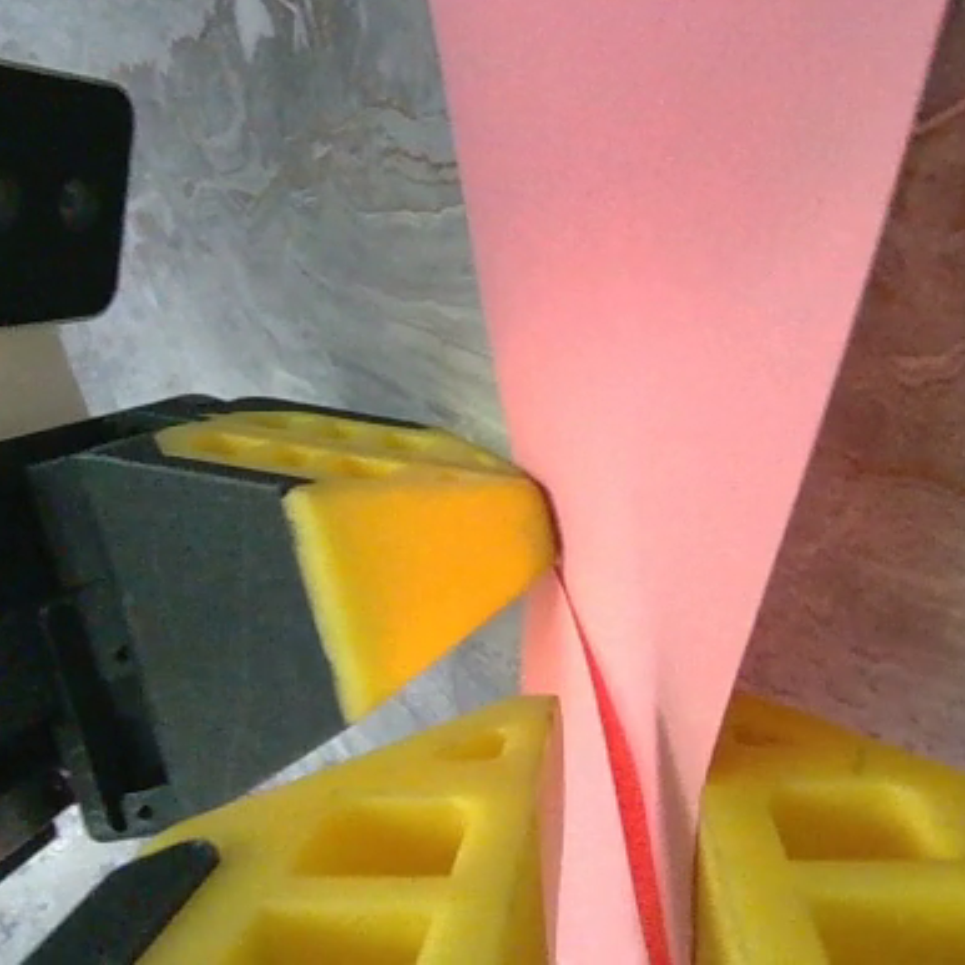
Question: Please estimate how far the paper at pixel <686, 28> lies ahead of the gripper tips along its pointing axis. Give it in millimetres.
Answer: The paper at pixel <686, 28>: 33 mm.

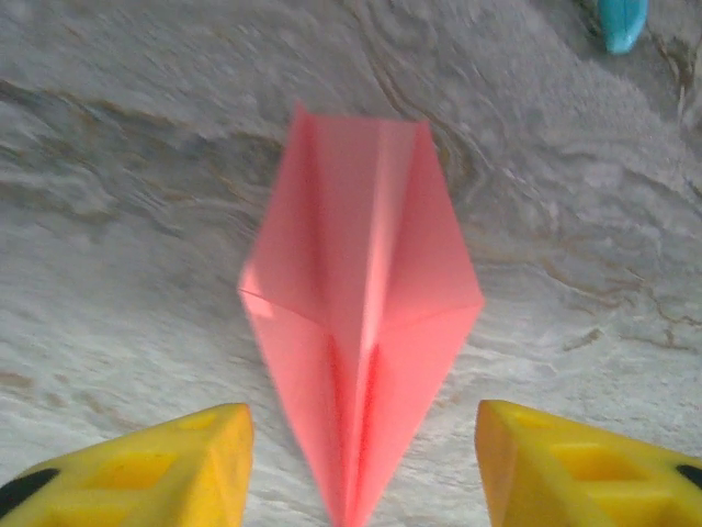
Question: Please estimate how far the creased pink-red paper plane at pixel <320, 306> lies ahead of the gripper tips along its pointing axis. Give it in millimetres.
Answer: The creased pink-red paper plane at pixel <320, 306>: 103 mm.

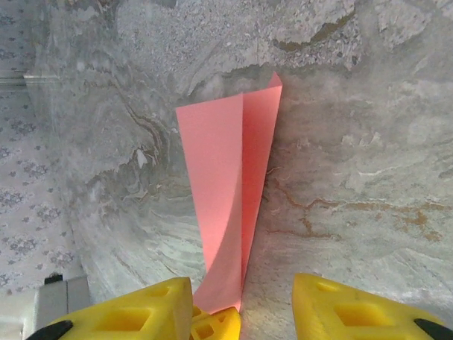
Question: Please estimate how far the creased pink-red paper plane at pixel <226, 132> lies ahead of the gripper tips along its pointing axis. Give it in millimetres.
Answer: The creased pink-red paper plane at pixel <226, 132>: 90 mm.

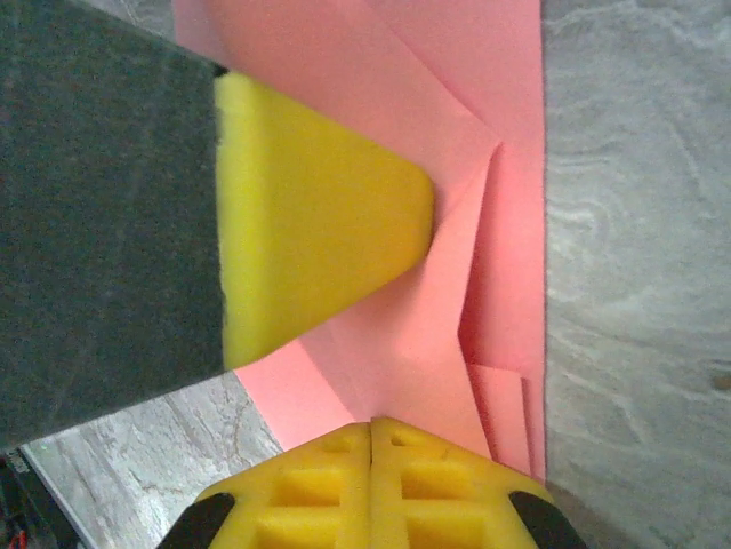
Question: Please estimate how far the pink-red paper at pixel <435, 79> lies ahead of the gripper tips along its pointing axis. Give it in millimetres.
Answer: The pink-red paper at pixel <435, 79>: 13 mm.

